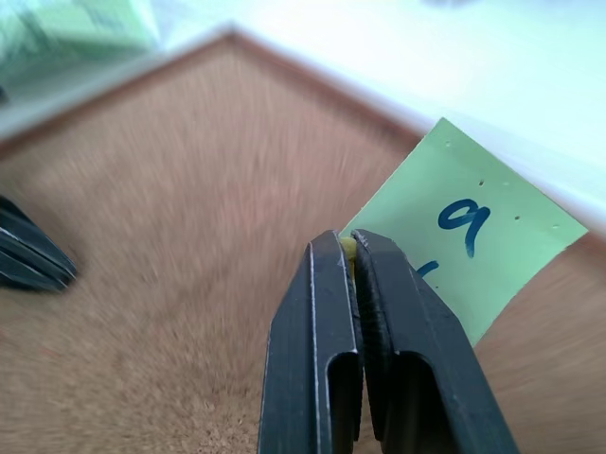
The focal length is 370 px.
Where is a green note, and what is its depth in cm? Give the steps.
Location: (468, 221)
Edge pixels: (395, 172), (525, 283)
Size in pixels = √((525 - 395)² + (283 - 172)²) = 171 px
Physical size ≈ 4.6 cm
Distance from the camera = focal length · physical size / size in pixels = 370 · 4.6 / 171 = 10.0 cm
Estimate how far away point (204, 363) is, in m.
0.129
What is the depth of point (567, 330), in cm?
12.2
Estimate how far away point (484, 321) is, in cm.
10.1
